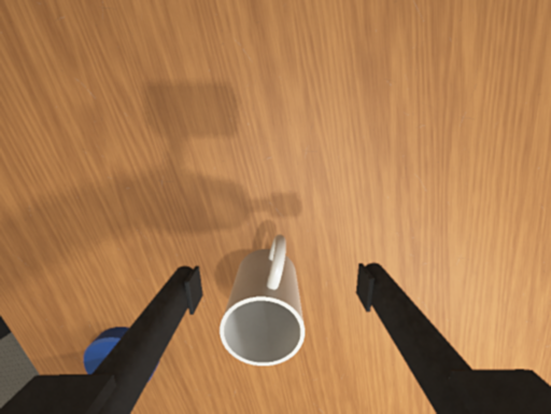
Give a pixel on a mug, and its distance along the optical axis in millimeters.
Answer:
(264,320), 231 millimeters

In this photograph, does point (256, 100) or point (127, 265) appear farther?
point (127, 265)

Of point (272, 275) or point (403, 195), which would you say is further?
point (403, 195)

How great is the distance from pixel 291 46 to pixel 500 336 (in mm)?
437

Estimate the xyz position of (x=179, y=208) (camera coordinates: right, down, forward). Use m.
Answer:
(-0.108, 0.002, 0.237)

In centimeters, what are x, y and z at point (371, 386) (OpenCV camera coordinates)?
(13.9, 25.9, 30.5)

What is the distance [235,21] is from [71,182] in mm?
236

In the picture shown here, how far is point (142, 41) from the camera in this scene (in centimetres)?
19.5

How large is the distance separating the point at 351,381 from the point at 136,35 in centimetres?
48.2

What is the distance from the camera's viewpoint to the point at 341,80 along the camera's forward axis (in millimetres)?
202

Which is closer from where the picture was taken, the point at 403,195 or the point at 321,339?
the point at 403,195

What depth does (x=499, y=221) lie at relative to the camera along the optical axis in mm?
238

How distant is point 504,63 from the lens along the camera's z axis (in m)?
0.197

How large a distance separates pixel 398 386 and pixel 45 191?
51.6 cm

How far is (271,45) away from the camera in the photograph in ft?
0.640

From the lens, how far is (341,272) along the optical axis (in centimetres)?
25.7

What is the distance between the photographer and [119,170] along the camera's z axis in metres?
0.226

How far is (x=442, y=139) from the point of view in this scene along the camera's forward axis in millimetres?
216
